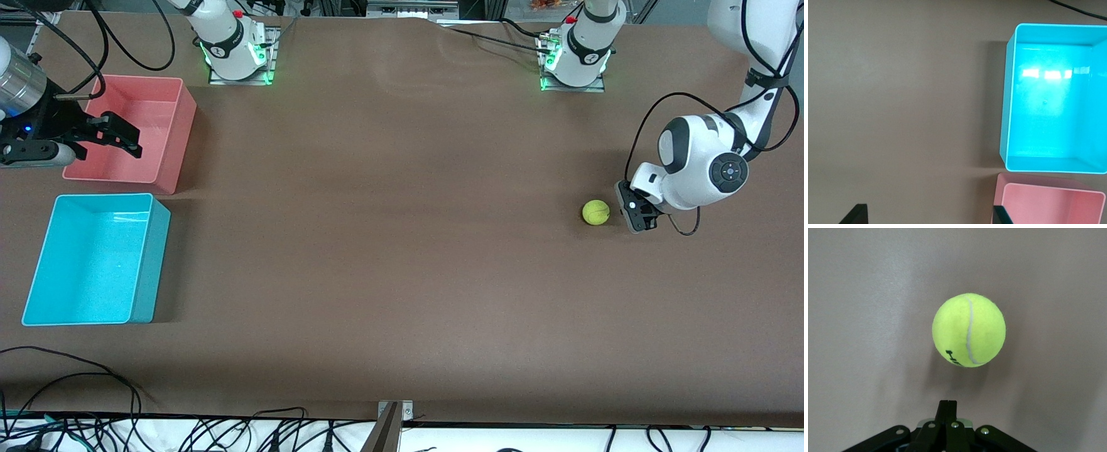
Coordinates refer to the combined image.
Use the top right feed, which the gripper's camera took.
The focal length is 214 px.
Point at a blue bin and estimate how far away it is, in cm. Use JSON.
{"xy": [1055, 104], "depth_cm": 55.7}
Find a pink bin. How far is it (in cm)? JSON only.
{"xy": [1044, 219], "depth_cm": 59.9}
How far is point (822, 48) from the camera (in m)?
0.539
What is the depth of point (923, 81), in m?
0.550
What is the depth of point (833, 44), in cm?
53.7
